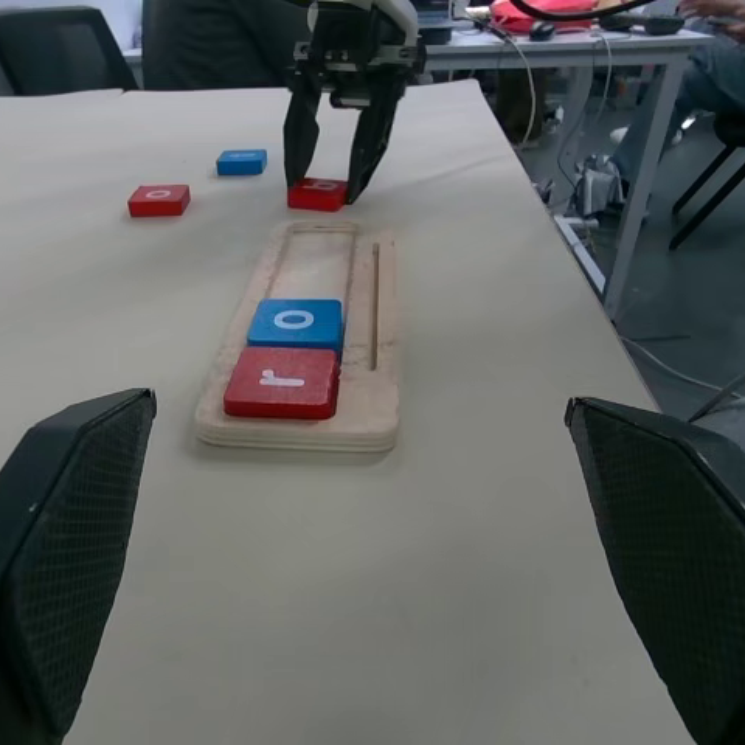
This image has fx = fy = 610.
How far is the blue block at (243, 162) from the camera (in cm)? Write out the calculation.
Real span ≈ 3.3 cm
Endpoints: (216, 162), (266, 162)
Span in the image = 266 − 216 = 50 px
Depth = focal length × real span / span in the image = 610 × 3.3 / 50 = 40.3 cm
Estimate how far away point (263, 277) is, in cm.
26.3
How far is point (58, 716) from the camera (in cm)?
6.5
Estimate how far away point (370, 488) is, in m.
0.168
